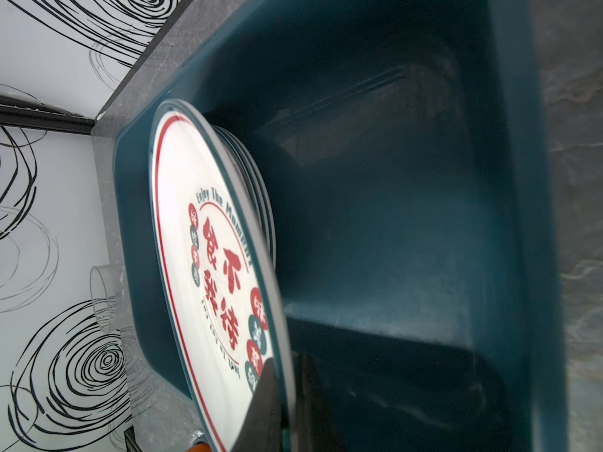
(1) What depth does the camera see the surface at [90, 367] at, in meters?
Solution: approximately 0.589 m
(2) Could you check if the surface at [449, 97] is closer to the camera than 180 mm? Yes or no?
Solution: yes
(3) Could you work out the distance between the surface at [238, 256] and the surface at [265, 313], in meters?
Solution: approximately 0.059 m
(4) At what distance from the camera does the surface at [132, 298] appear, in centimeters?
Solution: approximately 28.7 cm
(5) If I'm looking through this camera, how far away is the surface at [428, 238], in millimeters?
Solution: approximately 152 mm
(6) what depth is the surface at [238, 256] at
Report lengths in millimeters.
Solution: approximately 126 mm
